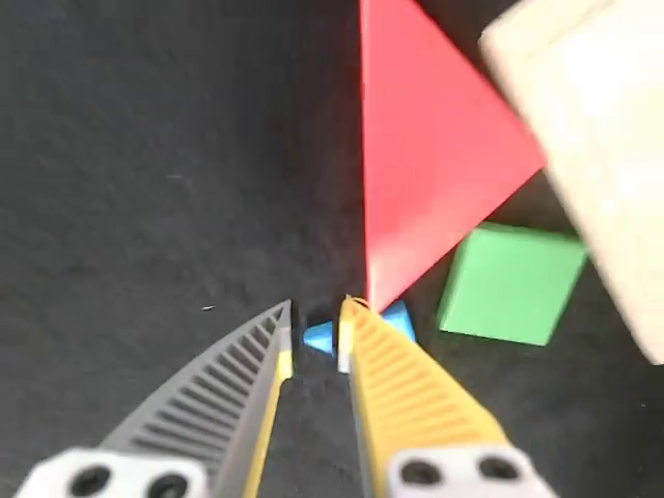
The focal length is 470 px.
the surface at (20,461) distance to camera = 7.2 inches
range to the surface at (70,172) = 5.2 inches
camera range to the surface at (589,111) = 4.8 inches
